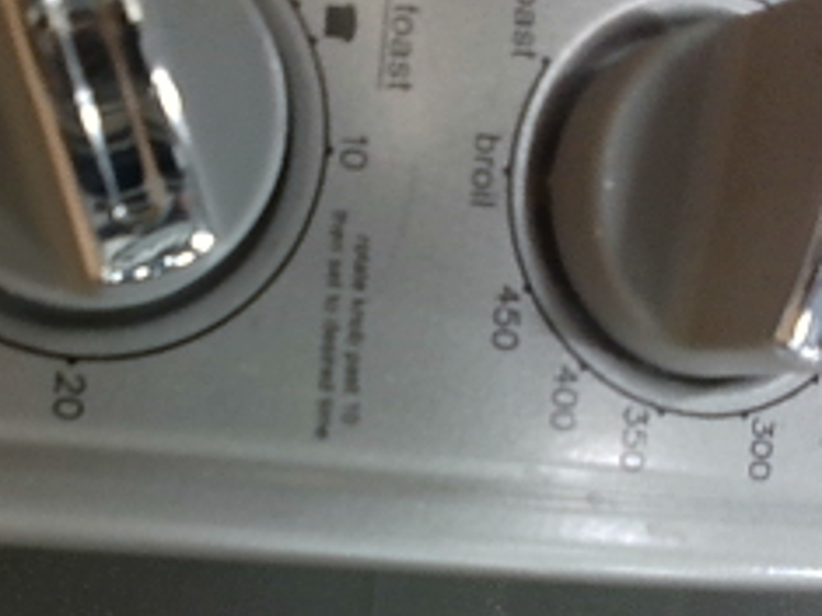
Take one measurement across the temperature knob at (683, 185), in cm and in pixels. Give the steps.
Actual size ≈ 3.3 cm
Endpoints: (683, 29), (683, 376)
Apparent size = 376 - 29 = 347 px
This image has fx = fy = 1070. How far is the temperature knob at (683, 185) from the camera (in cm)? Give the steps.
Distance from the camera = focal length × actual size / apparent size = 1070 × 3.3 / 347 = 10.2 cm
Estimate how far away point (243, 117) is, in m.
0.09
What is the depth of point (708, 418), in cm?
10.7
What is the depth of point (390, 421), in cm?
10.0
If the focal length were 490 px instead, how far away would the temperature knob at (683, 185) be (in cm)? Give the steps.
Distance from the camera = focal length × actual size / apparent size = 490 × 3.3 / 347 = 4.7 cm
